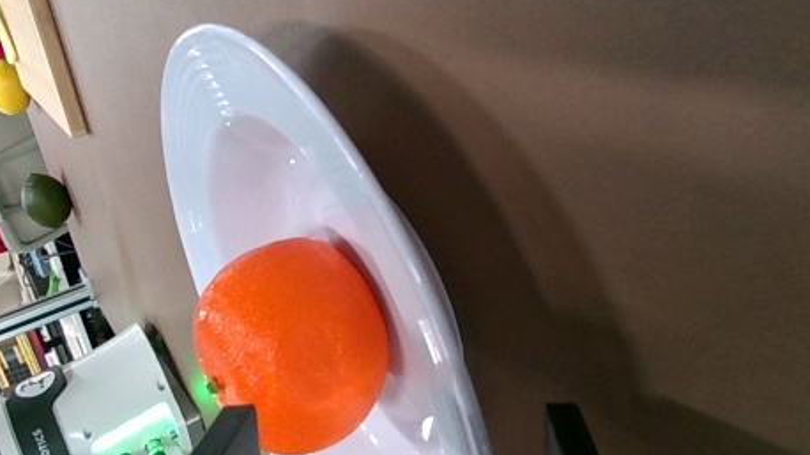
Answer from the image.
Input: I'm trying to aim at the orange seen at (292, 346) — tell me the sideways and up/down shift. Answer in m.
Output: Left by 0.036m, up by 0.003m
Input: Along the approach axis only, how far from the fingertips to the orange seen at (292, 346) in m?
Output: Roughly 0.049m
